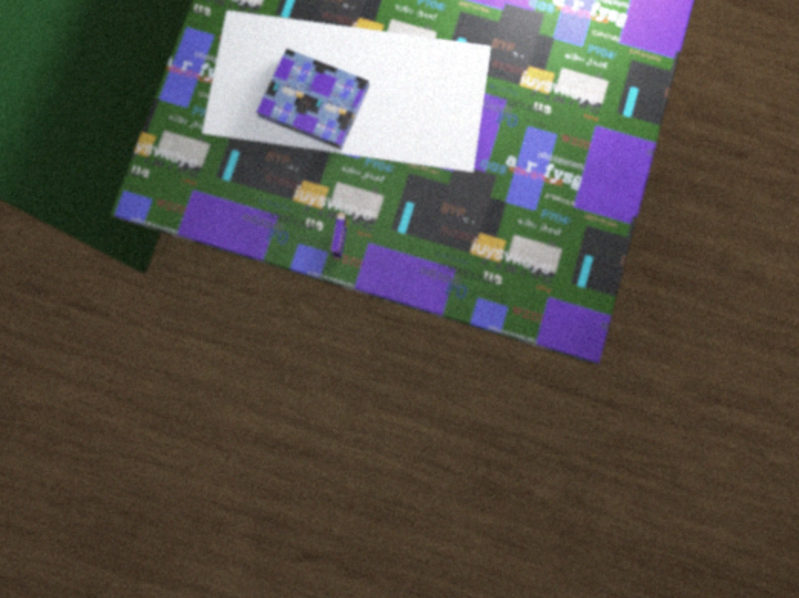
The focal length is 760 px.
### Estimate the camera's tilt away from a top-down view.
~8°

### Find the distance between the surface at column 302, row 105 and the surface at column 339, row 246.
~241 millimetres

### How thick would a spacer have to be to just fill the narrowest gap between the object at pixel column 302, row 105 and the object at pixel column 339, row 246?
~114 millimetres

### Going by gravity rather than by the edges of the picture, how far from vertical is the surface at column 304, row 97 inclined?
~90°

